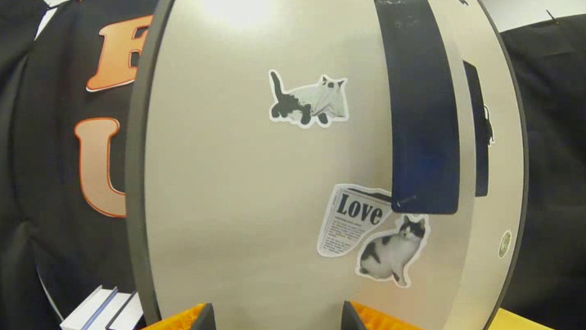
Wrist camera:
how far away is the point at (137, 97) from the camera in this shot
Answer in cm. 20.1
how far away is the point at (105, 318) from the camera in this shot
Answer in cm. 21.7
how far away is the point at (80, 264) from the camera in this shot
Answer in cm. 52.3
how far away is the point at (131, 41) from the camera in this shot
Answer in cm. 58.7
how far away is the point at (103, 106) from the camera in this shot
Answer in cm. 55.5
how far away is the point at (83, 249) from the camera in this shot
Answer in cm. 52.9
